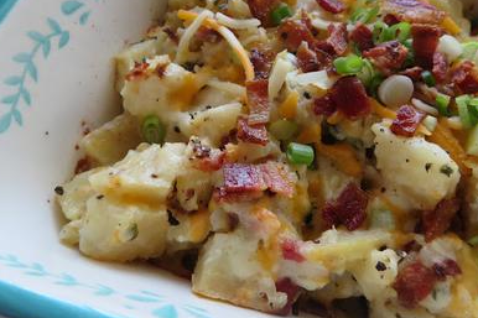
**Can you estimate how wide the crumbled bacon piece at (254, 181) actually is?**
roughly 0.9 cm

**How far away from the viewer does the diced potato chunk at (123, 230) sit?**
31.5 cm.

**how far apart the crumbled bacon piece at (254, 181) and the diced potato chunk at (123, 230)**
About 3.9 cm.

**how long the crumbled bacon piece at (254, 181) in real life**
Probably 2.2 cm.

